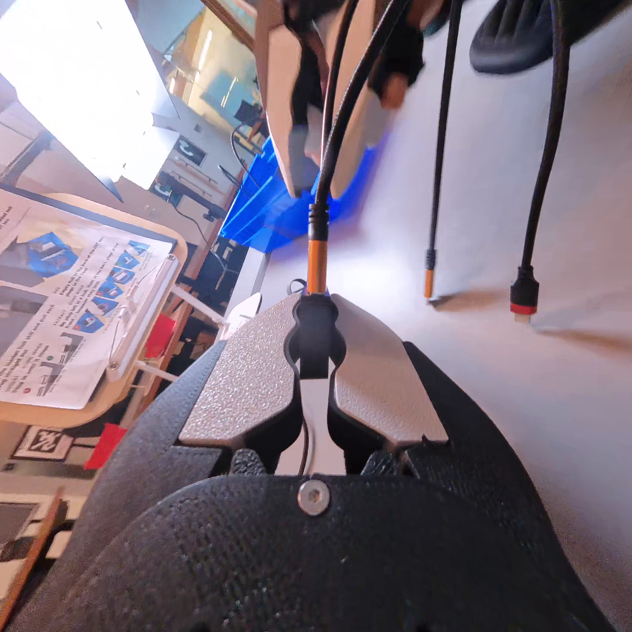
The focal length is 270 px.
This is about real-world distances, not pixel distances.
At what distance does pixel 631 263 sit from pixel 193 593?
0.618ft

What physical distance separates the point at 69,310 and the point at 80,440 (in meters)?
2.544

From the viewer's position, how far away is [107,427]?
4.626ft

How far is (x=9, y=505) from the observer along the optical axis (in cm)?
161.1

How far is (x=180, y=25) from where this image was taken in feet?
16.000

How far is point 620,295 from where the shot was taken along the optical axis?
0.117 metres

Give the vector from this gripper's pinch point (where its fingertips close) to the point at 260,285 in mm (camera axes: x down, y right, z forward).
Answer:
(-51, -109, 381)

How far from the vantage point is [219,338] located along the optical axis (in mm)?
609

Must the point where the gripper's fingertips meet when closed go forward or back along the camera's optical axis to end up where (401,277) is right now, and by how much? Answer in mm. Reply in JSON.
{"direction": "forward", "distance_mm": 84}

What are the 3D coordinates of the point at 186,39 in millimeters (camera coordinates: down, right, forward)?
(-5147, -2404, 4933)

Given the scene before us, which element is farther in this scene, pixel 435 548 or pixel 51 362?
pixel 51 362

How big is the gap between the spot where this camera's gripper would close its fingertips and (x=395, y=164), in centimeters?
25.4

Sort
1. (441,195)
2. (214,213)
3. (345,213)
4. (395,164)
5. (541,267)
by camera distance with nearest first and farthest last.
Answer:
(541,267) < (441,195) < (395,164) < (345,213) < (214,213)

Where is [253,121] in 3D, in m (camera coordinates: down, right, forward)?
(-2.478, -0.795, 3.380)

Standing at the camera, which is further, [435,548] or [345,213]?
[345,213]

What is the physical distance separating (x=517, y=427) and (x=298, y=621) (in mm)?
133

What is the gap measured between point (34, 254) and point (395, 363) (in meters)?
0.528

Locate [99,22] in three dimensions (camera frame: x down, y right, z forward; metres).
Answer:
(-0.541, -0.398, 0.488)

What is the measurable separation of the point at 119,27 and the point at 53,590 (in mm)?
798

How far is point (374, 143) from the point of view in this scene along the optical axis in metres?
0.180

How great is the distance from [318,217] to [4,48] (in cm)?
65.5

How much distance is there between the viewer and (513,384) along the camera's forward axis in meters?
0.134

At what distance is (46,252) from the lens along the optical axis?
1.267ft

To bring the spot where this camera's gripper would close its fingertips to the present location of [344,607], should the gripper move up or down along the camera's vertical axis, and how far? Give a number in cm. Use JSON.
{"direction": "down", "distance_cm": 5.1}

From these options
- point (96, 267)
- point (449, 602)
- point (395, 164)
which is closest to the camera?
point (449, 602)

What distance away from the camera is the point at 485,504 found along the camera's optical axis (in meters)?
0.053
